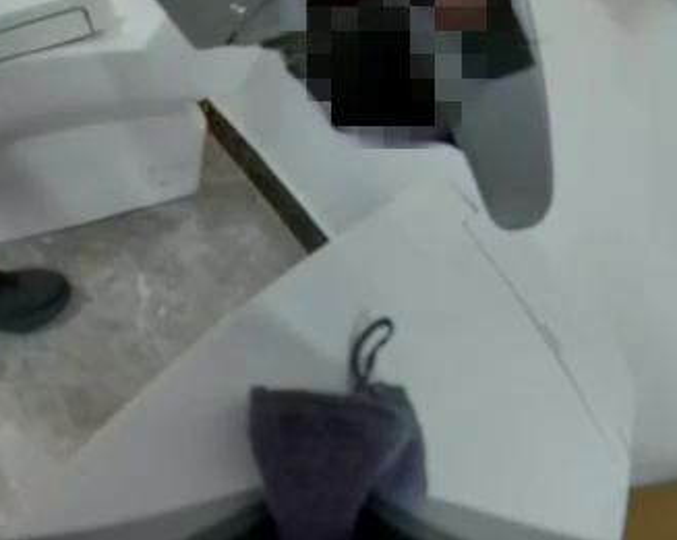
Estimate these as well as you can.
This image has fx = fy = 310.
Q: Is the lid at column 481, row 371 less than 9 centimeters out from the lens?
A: no
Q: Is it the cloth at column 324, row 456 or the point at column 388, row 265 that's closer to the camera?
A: the cloth at column 324, row 456
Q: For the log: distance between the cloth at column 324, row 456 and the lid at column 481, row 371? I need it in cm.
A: roughly 13.7 centimeters
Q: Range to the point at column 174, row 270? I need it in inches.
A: roughly 24.6 inches
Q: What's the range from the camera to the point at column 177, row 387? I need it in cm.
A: roughly 9.4 centimeters
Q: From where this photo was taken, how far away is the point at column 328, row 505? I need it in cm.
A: roughly 7.0 centimeters
